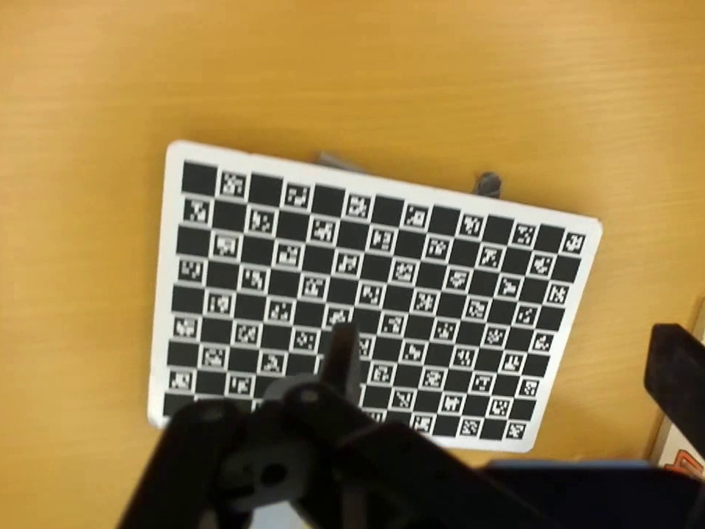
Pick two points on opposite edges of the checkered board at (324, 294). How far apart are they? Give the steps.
True span ≈ 29.9 cm
Edges: (156, 282), (574, 314)
Span in the image = √((574 - 156)² + (314 - 282)²) = 419 px
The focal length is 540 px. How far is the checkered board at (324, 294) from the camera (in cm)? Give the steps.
Distance = focal length × true span / span in the image = 540 × 29.9 / 419 = 38.5 cm
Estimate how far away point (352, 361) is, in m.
0.134
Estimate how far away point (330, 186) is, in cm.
34.9
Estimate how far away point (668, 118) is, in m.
0.400
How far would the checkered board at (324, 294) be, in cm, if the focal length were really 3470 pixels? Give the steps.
Distance = focal length × true span / span in the image = 3470 × 29.9 / 419 = 247.6 cm
